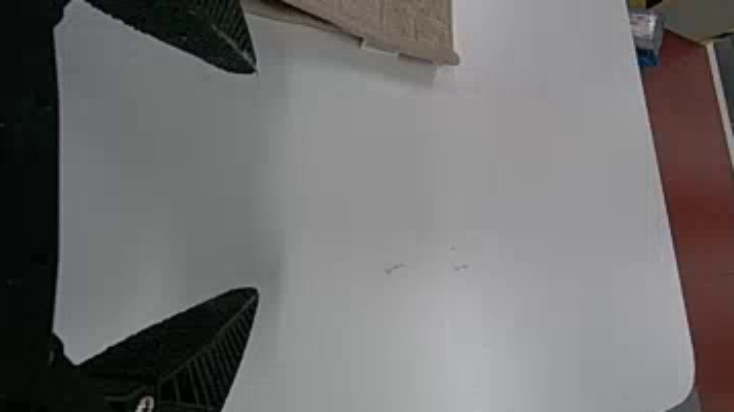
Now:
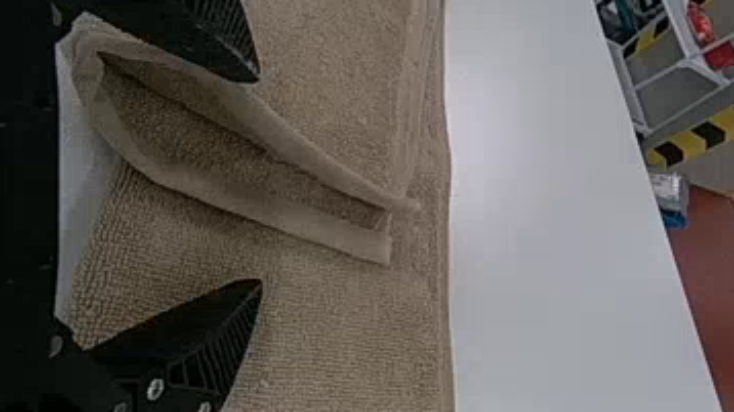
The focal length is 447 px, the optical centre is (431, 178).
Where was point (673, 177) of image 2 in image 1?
[650, 16]
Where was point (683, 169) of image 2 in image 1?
[661, 9]
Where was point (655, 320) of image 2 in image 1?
[598, 4]
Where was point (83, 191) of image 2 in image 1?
out of view
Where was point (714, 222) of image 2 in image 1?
[685, 68]
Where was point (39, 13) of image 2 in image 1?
on the gripper
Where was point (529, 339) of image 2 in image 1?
out of view
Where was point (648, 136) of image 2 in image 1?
out of view
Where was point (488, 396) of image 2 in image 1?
out of view
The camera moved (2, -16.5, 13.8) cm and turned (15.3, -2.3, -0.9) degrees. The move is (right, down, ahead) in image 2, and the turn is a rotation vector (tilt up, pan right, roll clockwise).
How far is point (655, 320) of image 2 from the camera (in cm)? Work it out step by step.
Match in image 1: (598, 4)
Lens distortion: small
With the camera's turn undone = (598, 4) rotated by (-15.3, 2.3, 0.9) degrees = (609, 132)
Disparity in y = 132 - 320 = -188 px
Pixels from centre = 132 - 178 = -46 px
Depth = (focal length · move down - pixels from centre · move ahead) / disparity = (447 · (-16.5) - (-46) · 13.8) / (-188) = (-7375.5 - (-634.8)) / (-188) = -6740.7 / (-188) = 35.9 cm
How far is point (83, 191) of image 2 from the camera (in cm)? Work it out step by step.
Match in image 1: out of view, so can't triangulate
Estimated depth ≈ 18.0 cm
